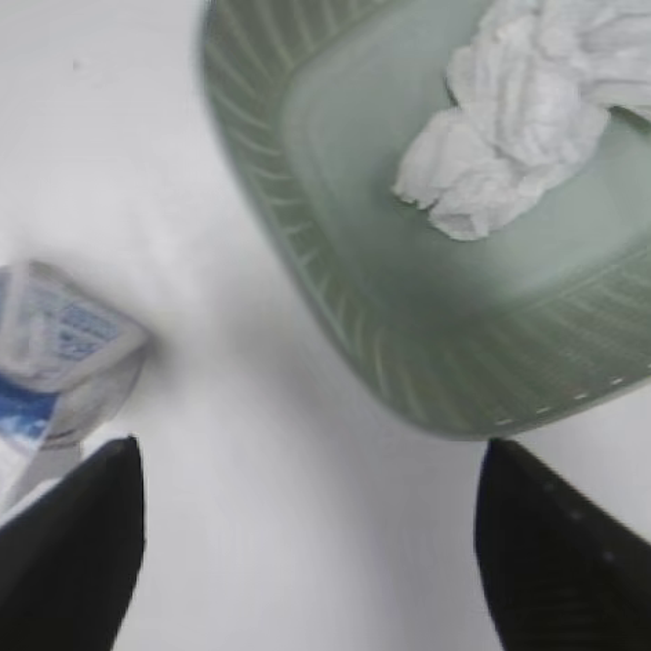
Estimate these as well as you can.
how far is the basket near (x=501, y=346) in front of gripper along the direction its pointing
(in cm) A rough figure will do. Answer in JSON.

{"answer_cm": 13}

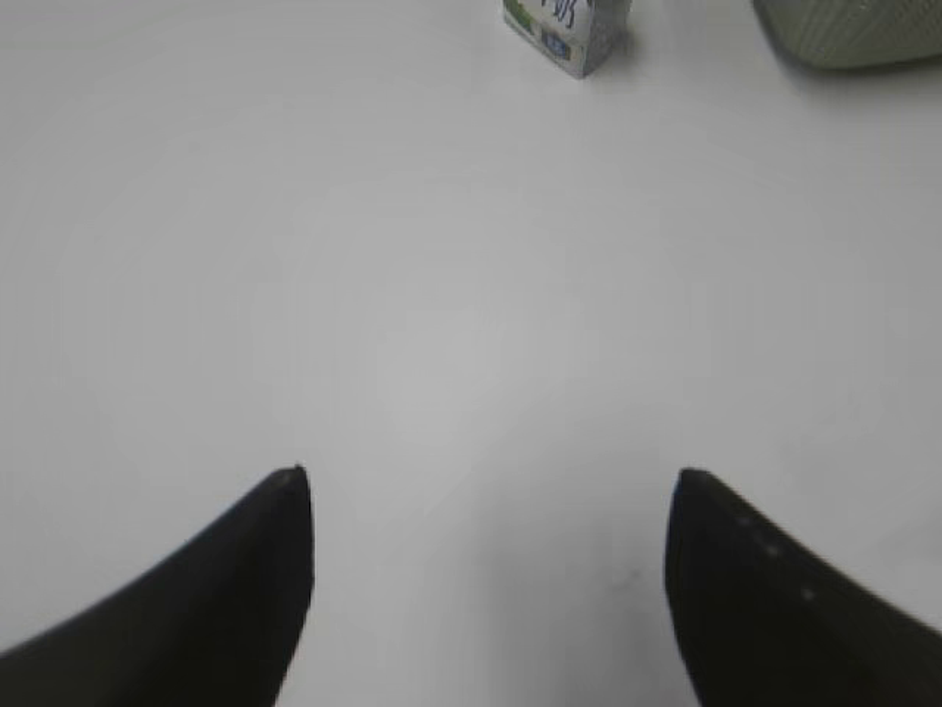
how far is the basket near (x=855, y=30) in front of gripper along the direction its pointing
(in cm) A rough figure will do. Answer in JSON.

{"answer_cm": 30}

